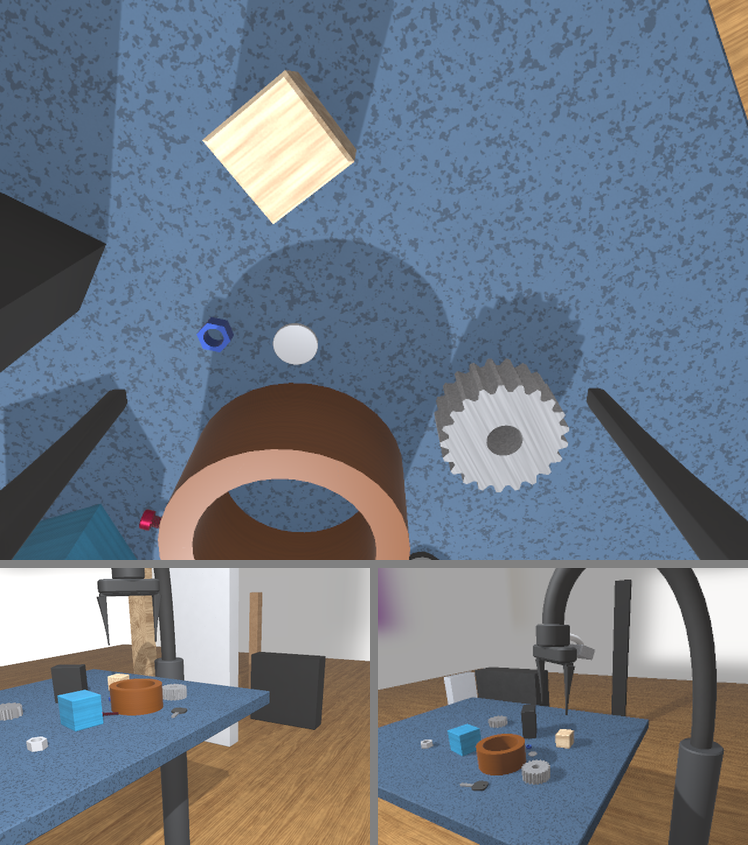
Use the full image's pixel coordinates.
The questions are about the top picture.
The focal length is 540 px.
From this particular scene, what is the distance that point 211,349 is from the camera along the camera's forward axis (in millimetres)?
235

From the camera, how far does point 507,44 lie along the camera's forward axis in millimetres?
200

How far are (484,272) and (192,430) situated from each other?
0.516 feet

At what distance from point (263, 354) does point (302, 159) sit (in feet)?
0.335

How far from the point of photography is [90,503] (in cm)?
27.3

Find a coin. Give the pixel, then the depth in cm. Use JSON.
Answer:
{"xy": [295, 343], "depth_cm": 24.0}

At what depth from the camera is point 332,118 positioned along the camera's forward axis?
0.205 meters

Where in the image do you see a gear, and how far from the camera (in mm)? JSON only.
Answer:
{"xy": [493, 408], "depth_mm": 228}

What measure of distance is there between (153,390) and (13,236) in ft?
0.300

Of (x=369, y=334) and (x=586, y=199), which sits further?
(x=369, y=334)

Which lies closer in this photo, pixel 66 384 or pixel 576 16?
pixel 576 16

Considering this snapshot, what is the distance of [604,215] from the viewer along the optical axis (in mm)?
223

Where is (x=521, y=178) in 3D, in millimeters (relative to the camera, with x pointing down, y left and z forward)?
(-41, -60, 217)

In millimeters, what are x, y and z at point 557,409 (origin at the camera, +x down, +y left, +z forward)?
(56, -79, 231)

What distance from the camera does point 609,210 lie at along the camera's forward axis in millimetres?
222

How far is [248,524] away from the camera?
27.1 centimetres

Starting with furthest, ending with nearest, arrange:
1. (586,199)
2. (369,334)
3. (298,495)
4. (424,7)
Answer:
(298,495) > (369,334) > (586,199) > (424,7)

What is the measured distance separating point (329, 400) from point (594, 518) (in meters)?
0.156

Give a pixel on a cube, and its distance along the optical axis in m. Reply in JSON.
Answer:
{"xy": [282, 144], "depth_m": 0.177}

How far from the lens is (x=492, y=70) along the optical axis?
20.3 cm

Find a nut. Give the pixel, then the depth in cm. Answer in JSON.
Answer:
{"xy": [211, 342], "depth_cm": 23.8}
